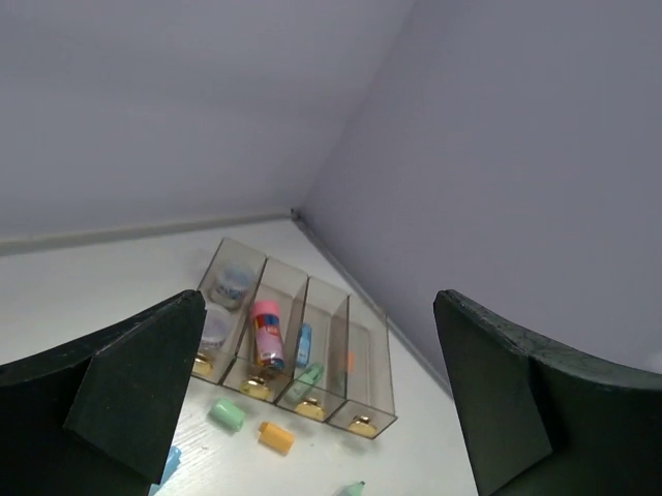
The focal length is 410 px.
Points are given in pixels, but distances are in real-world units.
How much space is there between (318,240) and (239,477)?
0.543 m

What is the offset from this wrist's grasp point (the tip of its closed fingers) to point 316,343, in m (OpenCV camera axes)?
(-0.024, 0.133, 0.524)

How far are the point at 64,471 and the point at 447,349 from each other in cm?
10.6

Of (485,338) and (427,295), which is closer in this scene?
(485,338)

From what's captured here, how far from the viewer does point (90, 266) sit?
1.849ft

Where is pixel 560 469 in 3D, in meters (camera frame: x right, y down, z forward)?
(0.040, 0.038, 0.071)

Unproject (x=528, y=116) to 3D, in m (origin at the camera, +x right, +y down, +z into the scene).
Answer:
(0.308, -0.219, 0.638)

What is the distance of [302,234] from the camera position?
0.896 metres

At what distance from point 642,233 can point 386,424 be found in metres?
0.453

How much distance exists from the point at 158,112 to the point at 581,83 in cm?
60.6

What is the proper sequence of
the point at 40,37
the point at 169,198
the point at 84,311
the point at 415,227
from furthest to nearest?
the point at 415,227 → the point at 169,198 → the point at 84,311 → the point at 40,37

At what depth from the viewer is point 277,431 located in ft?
1.651

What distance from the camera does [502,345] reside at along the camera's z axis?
9.0 centimetres

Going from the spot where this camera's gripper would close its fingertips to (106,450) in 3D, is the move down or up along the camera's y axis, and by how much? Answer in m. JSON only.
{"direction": "down", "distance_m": 0.026}

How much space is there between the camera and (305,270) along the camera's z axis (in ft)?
2.644

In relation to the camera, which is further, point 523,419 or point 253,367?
point 253,367

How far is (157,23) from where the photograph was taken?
0.469 metres

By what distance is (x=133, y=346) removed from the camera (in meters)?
0.098

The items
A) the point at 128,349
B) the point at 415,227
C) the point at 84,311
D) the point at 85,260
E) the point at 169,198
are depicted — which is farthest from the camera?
the point at 415,227

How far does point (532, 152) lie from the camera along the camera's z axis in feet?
2.111

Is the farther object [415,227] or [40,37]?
[415,227]

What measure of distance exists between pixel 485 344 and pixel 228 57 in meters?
0.577

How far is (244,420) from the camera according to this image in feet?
1.684

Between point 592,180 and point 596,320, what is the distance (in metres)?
0.217

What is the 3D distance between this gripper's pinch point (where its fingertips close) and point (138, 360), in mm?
66

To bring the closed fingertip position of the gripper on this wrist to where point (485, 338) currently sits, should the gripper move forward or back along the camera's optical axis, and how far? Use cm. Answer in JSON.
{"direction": "back", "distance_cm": 5.1}

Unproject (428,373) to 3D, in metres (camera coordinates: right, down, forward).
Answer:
(0.180, 0.227, 0.765)
